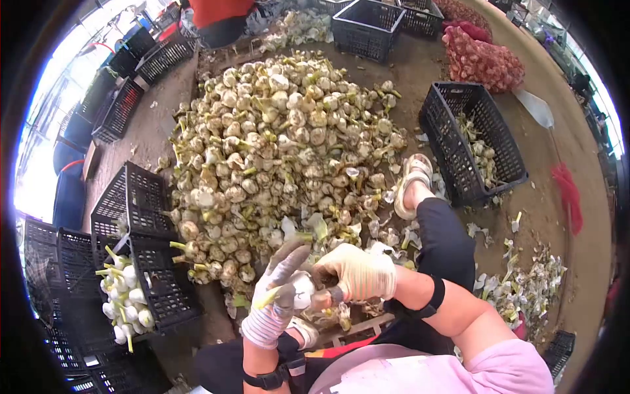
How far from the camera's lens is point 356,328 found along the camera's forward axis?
1.878 feet

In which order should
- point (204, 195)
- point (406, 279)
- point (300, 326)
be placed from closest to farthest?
1. point (406, 279)
2. point (204, 195)
3. point (300, 326)

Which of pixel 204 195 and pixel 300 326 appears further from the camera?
pixel 300 326

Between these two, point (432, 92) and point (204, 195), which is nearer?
point (204, 195)

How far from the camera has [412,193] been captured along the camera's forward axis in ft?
1.95

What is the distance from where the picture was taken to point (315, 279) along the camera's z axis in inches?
10.18

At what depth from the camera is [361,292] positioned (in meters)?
0.24

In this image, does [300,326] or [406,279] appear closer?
[406,279]

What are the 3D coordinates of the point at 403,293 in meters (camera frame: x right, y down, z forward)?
(0.114, 0.124, 0.247)

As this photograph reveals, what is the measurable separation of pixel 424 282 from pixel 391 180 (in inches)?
20.24

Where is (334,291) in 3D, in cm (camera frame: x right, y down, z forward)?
(1.6, 10.5, 23.0)

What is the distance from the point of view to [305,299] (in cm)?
24.2

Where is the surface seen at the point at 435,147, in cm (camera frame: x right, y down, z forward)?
(45.8, -23.4, 70.0)

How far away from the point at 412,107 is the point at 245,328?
99.6 cm

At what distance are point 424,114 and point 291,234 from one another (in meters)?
0.70

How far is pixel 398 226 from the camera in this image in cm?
66.9

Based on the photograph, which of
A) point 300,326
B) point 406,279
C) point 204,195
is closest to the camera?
point 406,279

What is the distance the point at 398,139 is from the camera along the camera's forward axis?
676 millimetres

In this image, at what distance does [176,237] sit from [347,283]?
0.68 meters

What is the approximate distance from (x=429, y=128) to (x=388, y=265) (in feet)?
2.27

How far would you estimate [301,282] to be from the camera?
0.844 feet

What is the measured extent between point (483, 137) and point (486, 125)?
5.8 centimetres

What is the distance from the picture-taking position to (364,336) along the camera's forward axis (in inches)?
22.74
